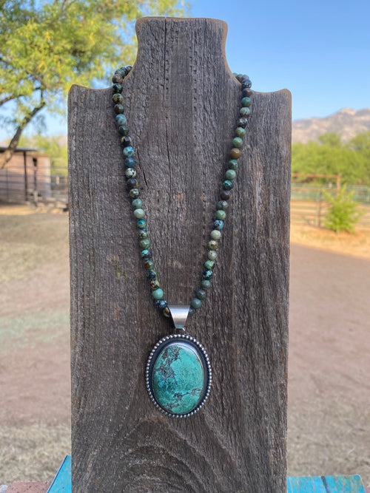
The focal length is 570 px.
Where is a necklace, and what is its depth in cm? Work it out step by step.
Location: (177, 349)
Edge pixels: (129, 65), (180, 417)
Apparent span = √((180 − 129)² + (417 − 65)²) = 356 px
True span ≈ 27.6 cm
Distance from the camera = focal length × true span / apparent span = 570 × 27.6 / 356 = 44.2 cm
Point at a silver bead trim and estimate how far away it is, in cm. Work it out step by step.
Location: (208, 369)
Edge pixels: (177, 417), (180, 334)
Apparent span = √((180 − 177)² + (417 − 334)²) = 83 px
True span ≈ 6.5 cm
Distance from the camera = focal length × true span / apparent span = 570 × 6.5 / 83 = 44.6 cm
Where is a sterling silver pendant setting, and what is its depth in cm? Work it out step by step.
Location: (178, 371)
Edge pixels: (177, 306), (178, 417)
Apparent span = √((178 − 177)² + (417 − 306)²) = 111 px
True span ≈ 8.6 cm
Distance from the camera = focal length × true span / apparent span = 570 × 8.6 / 111 = 44.2 cm
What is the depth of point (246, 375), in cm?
45.8
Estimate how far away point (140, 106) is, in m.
0.447
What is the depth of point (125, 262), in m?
0.453
